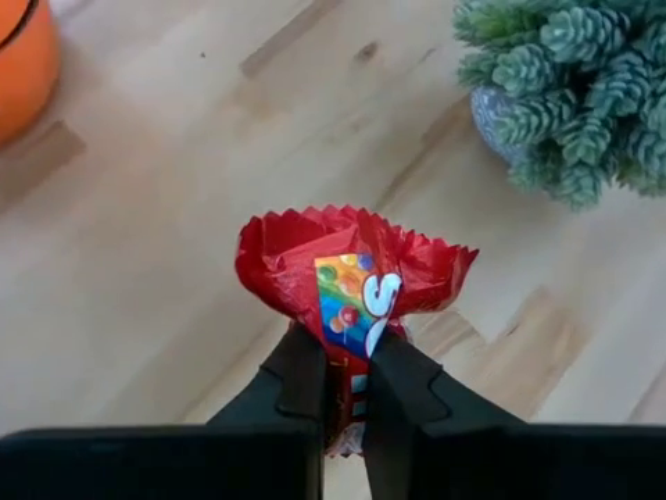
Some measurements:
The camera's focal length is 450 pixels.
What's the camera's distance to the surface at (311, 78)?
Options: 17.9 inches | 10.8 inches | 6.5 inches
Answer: 10.8 inches
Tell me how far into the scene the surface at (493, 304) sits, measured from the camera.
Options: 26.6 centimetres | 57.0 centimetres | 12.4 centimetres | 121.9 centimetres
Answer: 26.6 centimetres
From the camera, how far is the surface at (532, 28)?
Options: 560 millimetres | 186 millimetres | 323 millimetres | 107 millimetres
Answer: 186 millimetres
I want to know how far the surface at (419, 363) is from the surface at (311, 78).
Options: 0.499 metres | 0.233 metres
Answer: 0.233 metres
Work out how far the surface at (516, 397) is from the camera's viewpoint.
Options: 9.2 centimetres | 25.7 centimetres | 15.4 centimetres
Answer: 25.7 centimetres
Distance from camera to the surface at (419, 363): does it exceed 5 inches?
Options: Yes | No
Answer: No
